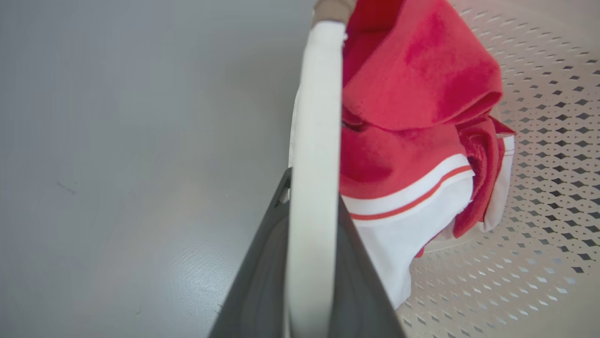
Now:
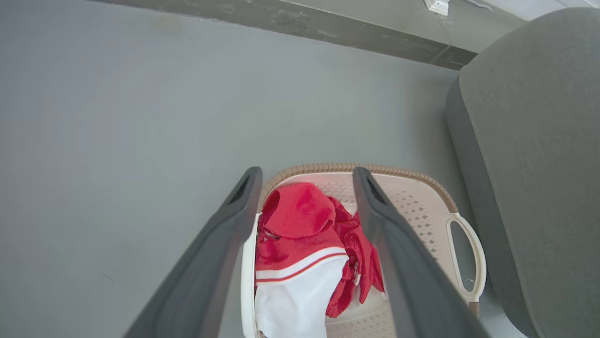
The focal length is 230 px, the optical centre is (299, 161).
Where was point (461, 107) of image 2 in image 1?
out of view
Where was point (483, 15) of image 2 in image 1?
out of view
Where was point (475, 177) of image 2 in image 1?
out of view
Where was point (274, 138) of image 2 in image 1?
out of view
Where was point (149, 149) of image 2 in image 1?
out of view
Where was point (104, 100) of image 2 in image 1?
out of view
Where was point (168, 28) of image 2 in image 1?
out of view
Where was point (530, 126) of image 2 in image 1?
out of view
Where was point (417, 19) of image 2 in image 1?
out of view
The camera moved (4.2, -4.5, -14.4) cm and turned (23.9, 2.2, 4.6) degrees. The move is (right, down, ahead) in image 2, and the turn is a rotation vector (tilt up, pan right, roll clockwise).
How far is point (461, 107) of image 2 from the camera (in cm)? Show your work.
Same point in image 1: out of view, so can't triangulate
Depth by eye ≈ 42.3 cm
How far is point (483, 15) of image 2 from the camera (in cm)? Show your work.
Same point in image 1: out of view, so can't triangulate
Depth by eye ≈ 68.6 cm
